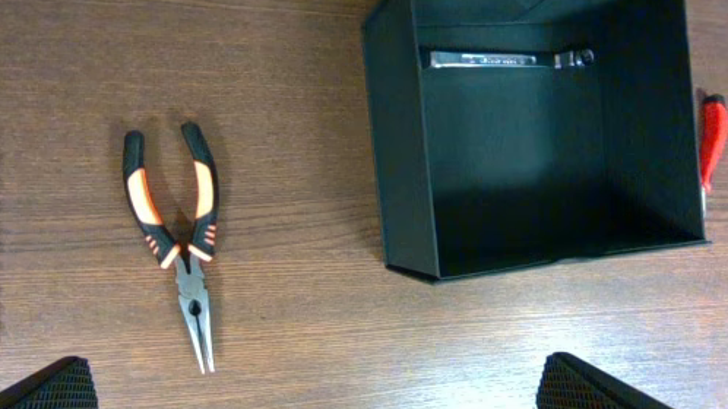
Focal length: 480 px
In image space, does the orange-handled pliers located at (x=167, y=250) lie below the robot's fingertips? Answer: no
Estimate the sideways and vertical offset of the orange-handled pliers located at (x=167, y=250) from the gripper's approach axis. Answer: left 9.7 cm, down 8.2 cm
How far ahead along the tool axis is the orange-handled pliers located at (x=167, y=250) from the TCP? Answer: roughly 19.0 cm
